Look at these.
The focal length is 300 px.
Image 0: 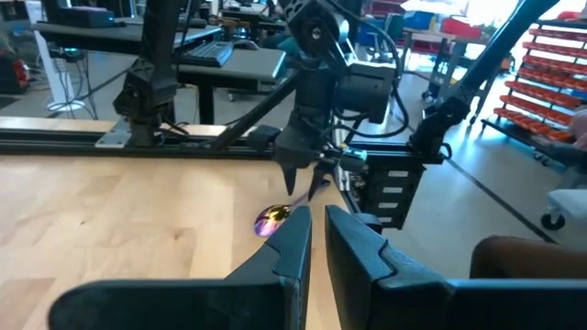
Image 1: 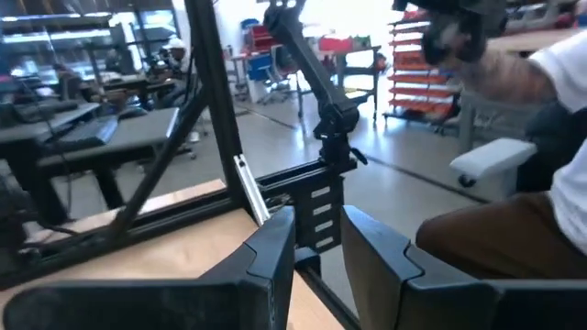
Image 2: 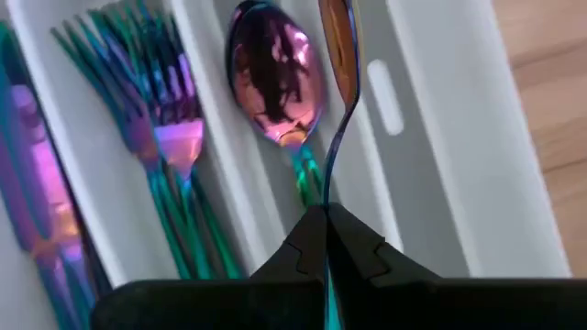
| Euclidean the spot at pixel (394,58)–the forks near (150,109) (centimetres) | 13 |
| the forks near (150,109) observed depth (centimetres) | 14 |
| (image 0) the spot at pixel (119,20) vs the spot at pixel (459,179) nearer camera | spot at pixel (119,20) |
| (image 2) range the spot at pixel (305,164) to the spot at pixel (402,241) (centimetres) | 7 |
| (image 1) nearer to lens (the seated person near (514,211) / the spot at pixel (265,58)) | seated person near (514,211) |
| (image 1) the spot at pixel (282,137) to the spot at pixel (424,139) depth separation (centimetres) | 52 |
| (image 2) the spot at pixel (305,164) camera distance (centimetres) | 16 |
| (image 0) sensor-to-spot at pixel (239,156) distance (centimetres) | 62 |
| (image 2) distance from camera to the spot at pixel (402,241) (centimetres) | 17 |
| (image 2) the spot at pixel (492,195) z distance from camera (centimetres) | 17 |
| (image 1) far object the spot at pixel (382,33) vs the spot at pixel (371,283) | spot at pixel (382,33) |
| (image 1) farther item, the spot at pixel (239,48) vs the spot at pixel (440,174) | spot at pixel (239,48) |
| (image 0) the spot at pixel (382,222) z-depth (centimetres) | 74 |
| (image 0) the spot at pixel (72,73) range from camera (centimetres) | 284 |
